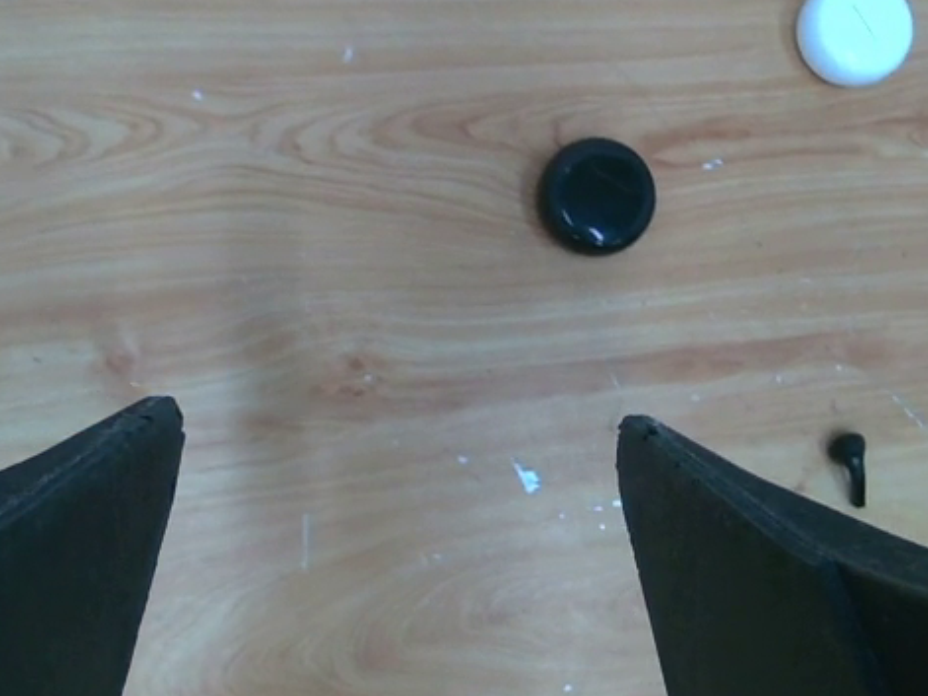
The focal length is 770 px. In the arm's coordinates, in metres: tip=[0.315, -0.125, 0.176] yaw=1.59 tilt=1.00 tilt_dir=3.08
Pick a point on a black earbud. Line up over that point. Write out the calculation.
Black earbud: pixel (850, 448)
Where the gripper would land: (349, 423)
Gap right in the picture ≈ 0.213 m
Gap up in the picture ≈ -0.007 m
Picture right, in the arm's axes = (cos(yaw), sin(yaw)) = (cos(1.59), sin(1.59)) = (-0.019, 1.000)
Picture up, in the arm's axes = (-sin(yaw), cos(yaw)) = (-1.000, -0.019)
Move = gap right · picture right + gap up · picture up = 0.213 · (-0.019, 1.000) + (-0.007) · (-1.000, -0.019) = (0.003, 0.213) m
New position = tip + move = (0.315, -0.125) + (0.003, 0.213) = (0.318, 0.088) m
Length of the move = √(0.003² + 0.213²) = 0.213 m
Lined up before moving (within 0.02 m)? 0.213 ≥ 0.02, so no
